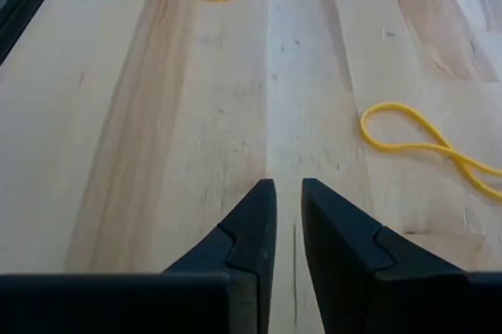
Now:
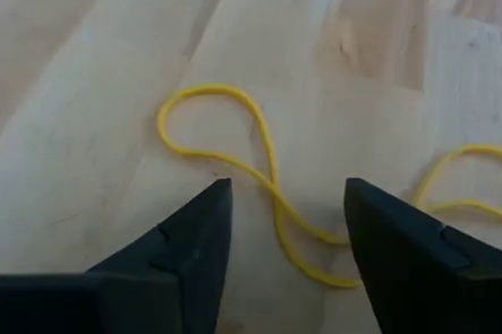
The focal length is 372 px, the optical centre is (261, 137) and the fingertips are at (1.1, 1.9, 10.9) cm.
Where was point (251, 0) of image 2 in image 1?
[364, 46]
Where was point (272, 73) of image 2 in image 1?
[407, 89]
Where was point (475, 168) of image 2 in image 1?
out of view
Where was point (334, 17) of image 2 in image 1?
[421, 47]
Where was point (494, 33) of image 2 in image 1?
out of view
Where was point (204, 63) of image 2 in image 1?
[362, 93]
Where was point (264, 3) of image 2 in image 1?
[374, 47]
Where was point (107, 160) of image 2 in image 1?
[345, 163]
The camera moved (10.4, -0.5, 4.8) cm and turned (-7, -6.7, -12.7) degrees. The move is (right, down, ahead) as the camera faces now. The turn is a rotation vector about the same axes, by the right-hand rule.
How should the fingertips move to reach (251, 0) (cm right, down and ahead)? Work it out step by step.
Match in image 1: (364, 46)
Lens distortion: small
Without the rotation = (364, 46) rotated by (7, 6.7, 12.7) degrees = (442, 24)
Parallax in x = 442 − 251 = 191 px
Pixels from centre = 442 − 261 = 181 px
Depth = (focal length × move right − pixels from centre × move ahead) ÷ parallax = (372 × 10.4 − 181 × 4.8) ÷ 191 = (3868.8 − 868.8) ÷ 191 = 3000 ÷ 191 = 15.7 cm
Right of the camera = (x − centre x) × depth ÷ focal length = (251 − 261) × 15.7 ÷ 372 = -0.4 cm
Down from the camera = (y − centre y) × depth ÷ focal length = (0 − 137) × 15.7 ÷ 372 = -5.8 cm
From the fingertips = (right, down, depth) − fingertips = (-0.4, -5.8, 15.7) − (1.1, 1.9, 10.9) = (-1.5, -7.7, 4.8) cm
Would closing now pinch that exact spot? no
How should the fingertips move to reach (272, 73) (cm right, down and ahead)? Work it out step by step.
Match in image 1: (407, 89)
Lens distortion: small
Without the rotation = (407, 89) rotated by (7, 6.7, 12.7) degrees = (476, 79)
Parallax in x = 476 − 272 = 204 px
Pixels from centre = 476 − 261 = 215 px
Depth = (focal length × move right − pixels from centre × move ahead) ÷ parallax = (372 × 10.4 − 215 × 4.8) ÷ 204 = (3868.8 − 1032) ÷ 204 = 2836.8 ÷ 204 = 13.9 cm
Right of the camera = (x − centre x) × depth ÷ focal length = (272 − 261) × 13.9 ÷ 372 = 0.4 cm
Down from the camera = (y − centre y) × depth ÷ focal length = (73 − 137) × 13.9 ÷ 372 = -2.4 cm
From the fingertips = (right, down, depth) − fingertips = (0.4, -2.4, 13.9) − (1.1, 1.9, 10.9) = (-0.7, -4.3, 3.0) cm
Would closing now pinch that exact spot? no
